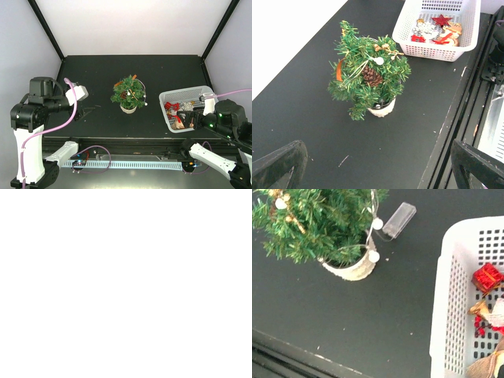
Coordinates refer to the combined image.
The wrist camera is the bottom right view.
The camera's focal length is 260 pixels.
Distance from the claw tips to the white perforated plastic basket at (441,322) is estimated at 10.3 in.
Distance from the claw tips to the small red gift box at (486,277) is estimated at 14.3 in.
